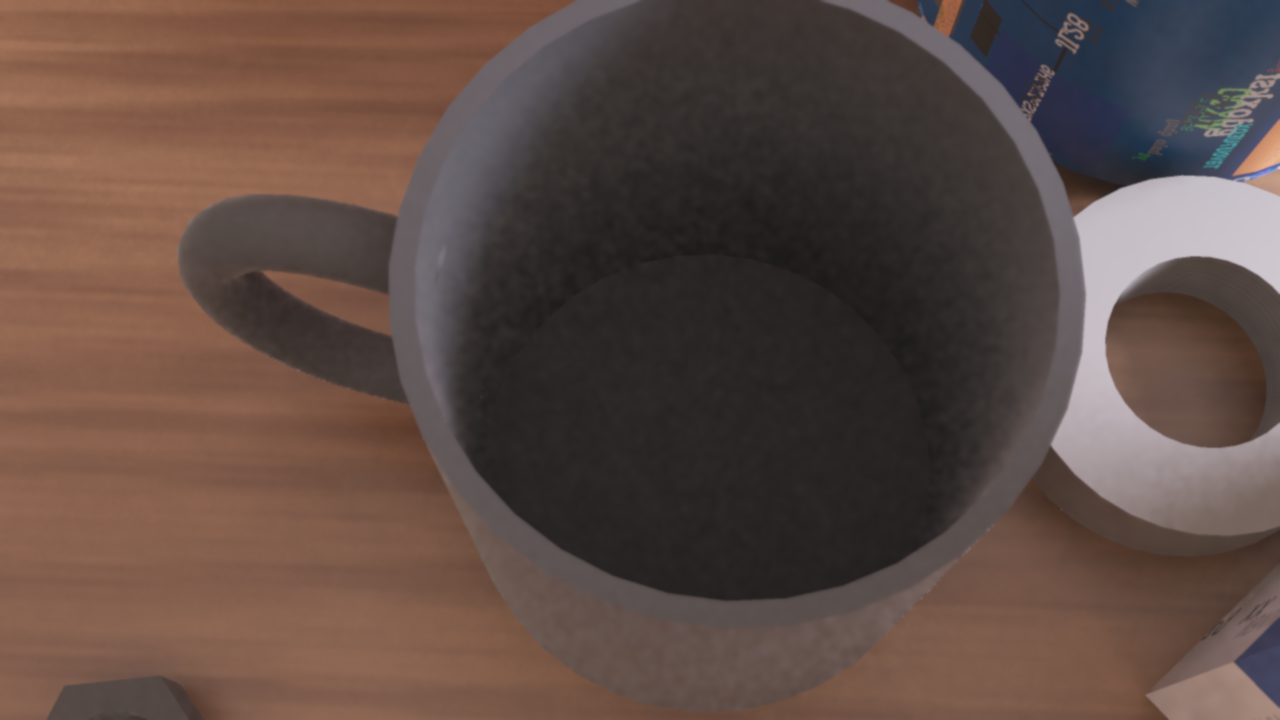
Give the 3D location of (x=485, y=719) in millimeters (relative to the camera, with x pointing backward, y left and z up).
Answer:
(-294, 25, -58)

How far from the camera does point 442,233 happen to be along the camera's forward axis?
224mm

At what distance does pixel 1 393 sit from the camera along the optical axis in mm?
309

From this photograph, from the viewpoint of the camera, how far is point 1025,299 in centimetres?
22.6

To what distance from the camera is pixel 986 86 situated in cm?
21.6

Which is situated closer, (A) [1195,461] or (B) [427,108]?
(A) [1195,461]

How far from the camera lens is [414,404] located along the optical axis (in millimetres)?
205

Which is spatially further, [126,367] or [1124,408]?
[126,367]

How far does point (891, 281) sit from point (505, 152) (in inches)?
3.04

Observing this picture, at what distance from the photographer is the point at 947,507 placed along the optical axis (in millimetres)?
271

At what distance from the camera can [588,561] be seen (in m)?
0.297

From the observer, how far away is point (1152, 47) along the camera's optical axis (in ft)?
0.877

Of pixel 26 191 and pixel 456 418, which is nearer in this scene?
pixel 456 418

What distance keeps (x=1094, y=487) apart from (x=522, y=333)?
0.311 ft

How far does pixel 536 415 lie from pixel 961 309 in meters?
0.079

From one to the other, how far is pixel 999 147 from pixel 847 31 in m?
0.024

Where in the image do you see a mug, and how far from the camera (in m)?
[701,327], 0.308 m

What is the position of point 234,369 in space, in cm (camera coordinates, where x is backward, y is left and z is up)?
(-31.1, 6.9, -0.2)
